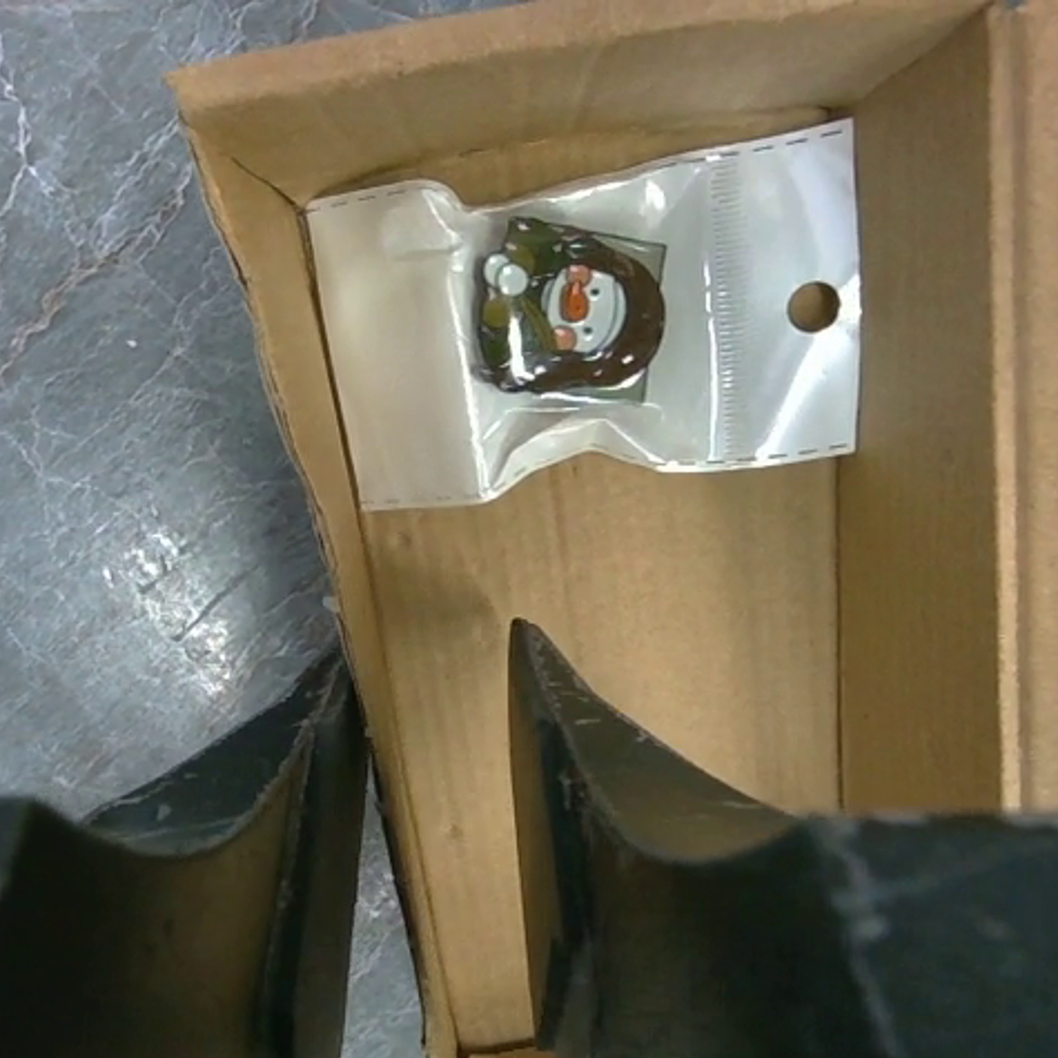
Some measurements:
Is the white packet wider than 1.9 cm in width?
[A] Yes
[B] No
[A] Yes
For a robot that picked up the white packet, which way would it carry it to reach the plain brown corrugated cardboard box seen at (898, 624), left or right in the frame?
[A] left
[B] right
[B] right
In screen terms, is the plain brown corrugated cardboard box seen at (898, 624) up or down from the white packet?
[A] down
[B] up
[A] down
